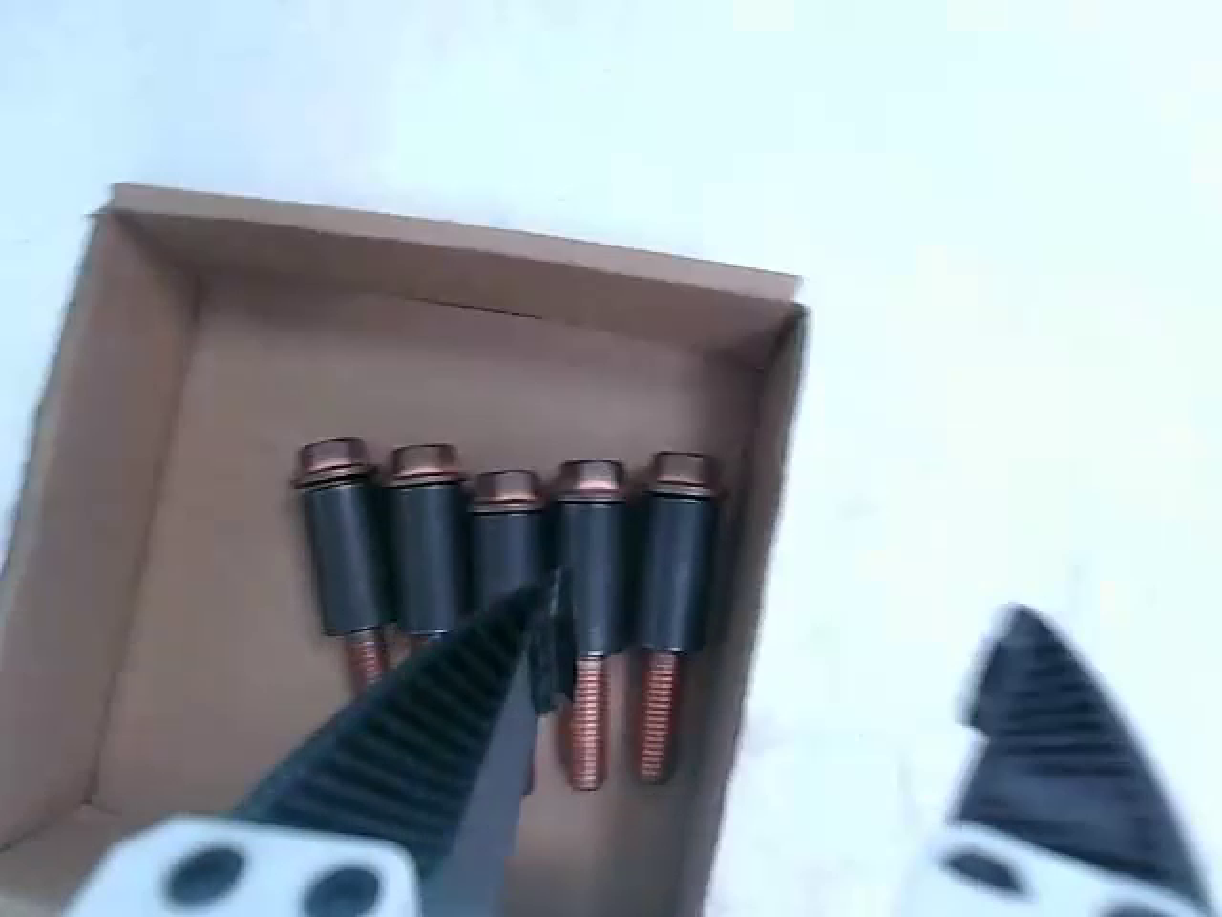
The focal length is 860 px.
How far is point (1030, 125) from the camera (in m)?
0.205
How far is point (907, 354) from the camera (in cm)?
20.5
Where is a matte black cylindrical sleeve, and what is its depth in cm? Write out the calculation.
Position in the image: (680, 524)
Edge pixels: (669, 650), (682, 497)
Span in the image = sqrt((682 - 669)**2 + (650 - 497)**2) = 154 px
True span ~ 3.4 cm
Depth = focal length * true span / span in the image = 860 * 3.4 / 154 = 19.0 cm
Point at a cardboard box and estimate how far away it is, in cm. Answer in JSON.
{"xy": [239, 333], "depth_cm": 21.4}
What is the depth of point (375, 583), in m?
0.196
